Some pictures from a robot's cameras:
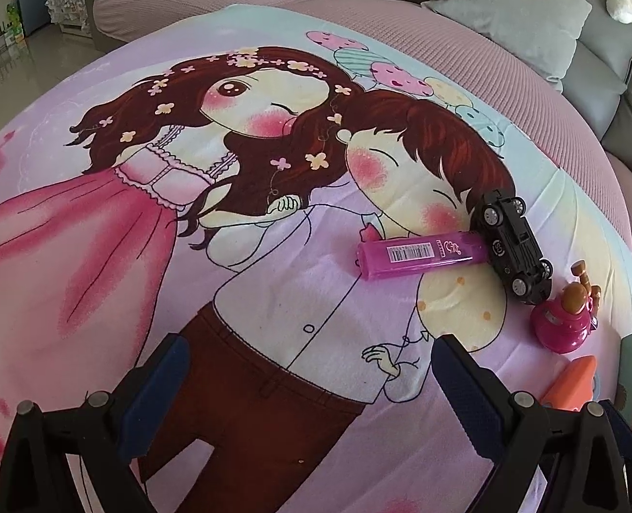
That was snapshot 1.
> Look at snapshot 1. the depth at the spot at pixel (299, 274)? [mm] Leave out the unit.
136
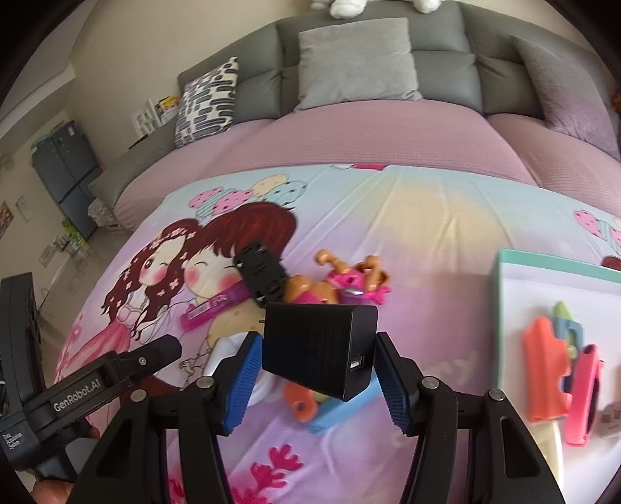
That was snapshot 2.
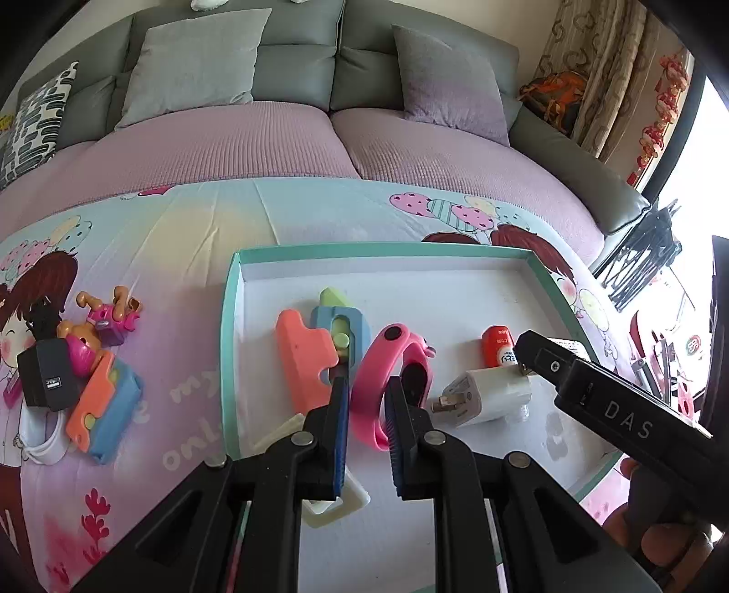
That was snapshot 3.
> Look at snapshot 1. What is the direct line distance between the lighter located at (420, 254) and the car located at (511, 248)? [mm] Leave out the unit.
59
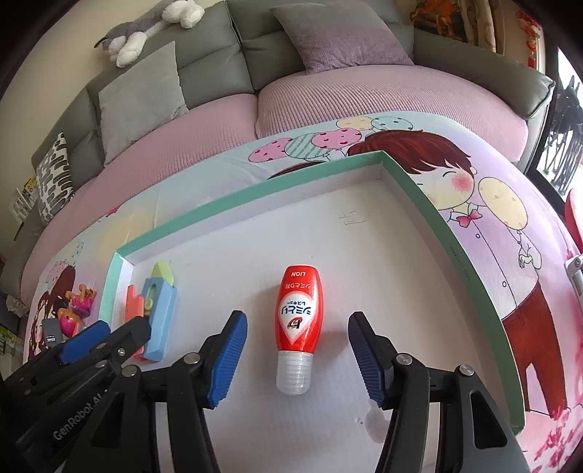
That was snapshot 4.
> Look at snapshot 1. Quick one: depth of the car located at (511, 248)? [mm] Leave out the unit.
143
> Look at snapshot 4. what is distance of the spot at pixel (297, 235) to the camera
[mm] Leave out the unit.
176
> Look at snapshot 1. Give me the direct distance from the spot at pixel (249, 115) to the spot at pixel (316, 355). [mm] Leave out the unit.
147
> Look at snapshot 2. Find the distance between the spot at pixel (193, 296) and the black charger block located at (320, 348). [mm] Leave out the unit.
189
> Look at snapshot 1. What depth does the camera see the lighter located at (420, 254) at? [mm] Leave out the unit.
144
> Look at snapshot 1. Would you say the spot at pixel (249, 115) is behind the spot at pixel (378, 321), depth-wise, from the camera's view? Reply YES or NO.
YES
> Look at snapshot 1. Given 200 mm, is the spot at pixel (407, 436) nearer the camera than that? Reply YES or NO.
YES
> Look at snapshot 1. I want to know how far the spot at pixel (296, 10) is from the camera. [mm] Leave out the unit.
349
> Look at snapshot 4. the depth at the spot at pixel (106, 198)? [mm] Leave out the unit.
389
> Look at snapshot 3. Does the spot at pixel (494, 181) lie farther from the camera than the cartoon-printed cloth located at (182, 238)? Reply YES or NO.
YES
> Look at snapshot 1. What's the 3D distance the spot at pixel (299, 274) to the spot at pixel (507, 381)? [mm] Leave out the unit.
130
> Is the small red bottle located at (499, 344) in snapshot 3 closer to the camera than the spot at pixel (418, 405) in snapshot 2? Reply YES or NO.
NO
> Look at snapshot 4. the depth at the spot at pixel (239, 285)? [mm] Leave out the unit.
164
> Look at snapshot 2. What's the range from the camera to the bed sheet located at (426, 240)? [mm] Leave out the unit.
196
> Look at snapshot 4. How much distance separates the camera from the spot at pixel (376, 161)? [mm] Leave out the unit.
174
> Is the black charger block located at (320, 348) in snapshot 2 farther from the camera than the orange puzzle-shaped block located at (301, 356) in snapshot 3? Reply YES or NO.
NO
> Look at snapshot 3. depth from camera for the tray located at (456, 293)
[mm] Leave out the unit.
237
